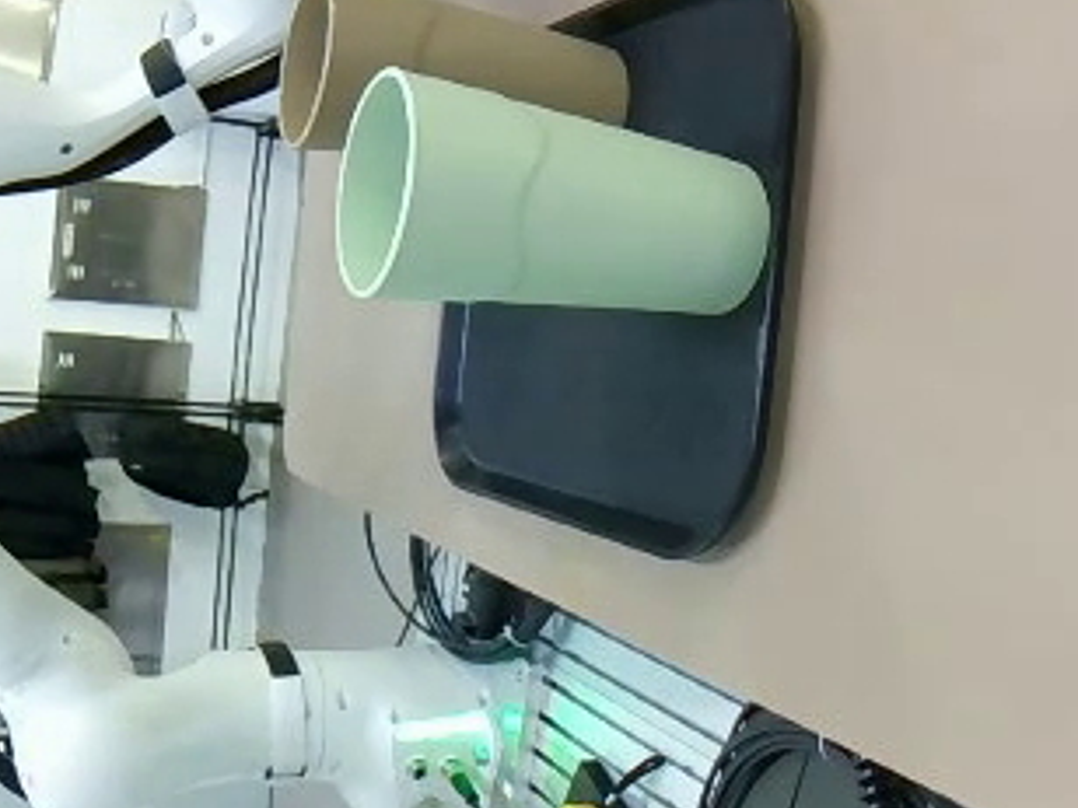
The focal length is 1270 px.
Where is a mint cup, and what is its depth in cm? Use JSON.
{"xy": [484, 197], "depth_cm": 43.5}
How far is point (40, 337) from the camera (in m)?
4.168
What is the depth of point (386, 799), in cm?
101.9
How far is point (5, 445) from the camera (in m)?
3.872
